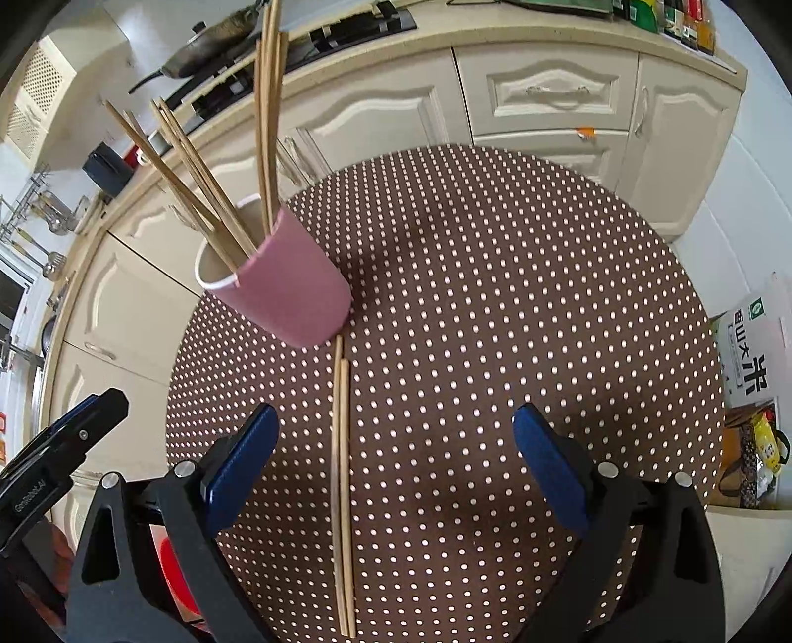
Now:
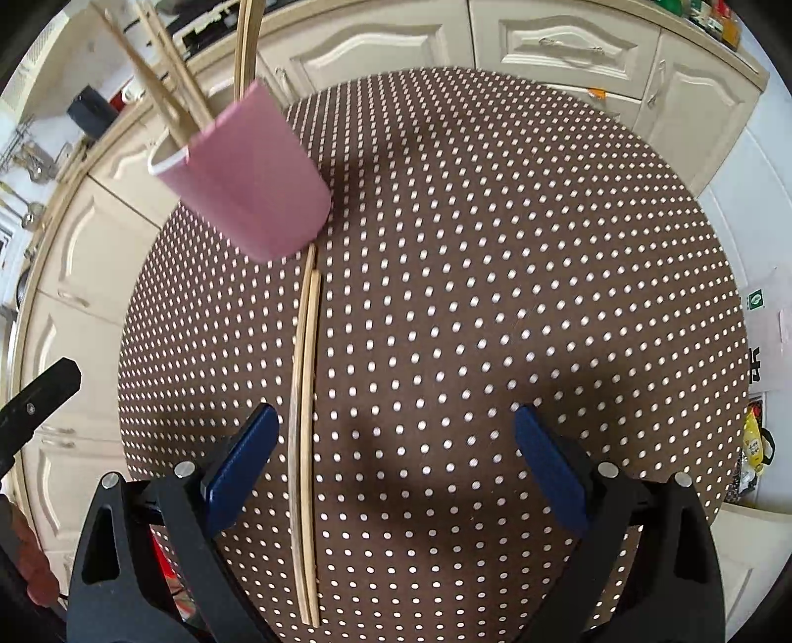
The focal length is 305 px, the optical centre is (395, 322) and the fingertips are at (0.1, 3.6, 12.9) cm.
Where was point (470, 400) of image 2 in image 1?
[484, 434]
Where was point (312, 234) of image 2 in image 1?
[338, 325]
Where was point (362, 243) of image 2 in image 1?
[380, 333]
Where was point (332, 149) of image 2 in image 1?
[347, 241]
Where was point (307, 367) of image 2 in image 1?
[343, 435]
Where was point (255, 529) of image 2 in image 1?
[302, 560]
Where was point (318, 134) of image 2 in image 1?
[333, 225]
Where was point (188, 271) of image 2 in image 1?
[229, 349]
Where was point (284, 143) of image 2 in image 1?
[310, 258]
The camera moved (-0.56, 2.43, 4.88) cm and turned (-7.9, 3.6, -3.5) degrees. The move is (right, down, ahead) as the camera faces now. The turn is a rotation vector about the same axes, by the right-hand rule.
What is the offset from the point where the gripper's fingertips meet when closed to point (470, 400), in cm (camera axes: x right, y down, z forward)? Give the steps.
Same point in image 1: (484, 434)
Lens distortion: too large to triangulate
Depth ≈ 14.2 cm
Right of the camera ≈ 3.7 cm
Down from the camera ≈ 3.8 cm
From the fingertips = (right, down, depth) − fingertips = (3.7, 3.8, 14.2) − (0.1, 3.6, 12.9) = (3.6, 0.2, 1.3) cm
Would closing now pinch that exact spot? maybe
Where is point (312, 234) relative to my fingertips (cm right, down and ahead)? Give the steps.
Same point in image 1: (338, 325)
Lens distortion: too large to triangulate
Depth ≈ 19.1 cm
Right of the camera ≈ -5.5 cm
Down from the camera ≈ -5.9 cm
From the fingertips = (right, down, depth) − fingertips = (-5.5, -5.9, 19.1) − (0.1, 3.6, 12.9) = (-5.6, -9.5, 6.2) cm
Would closing now pinch that exact spot? no
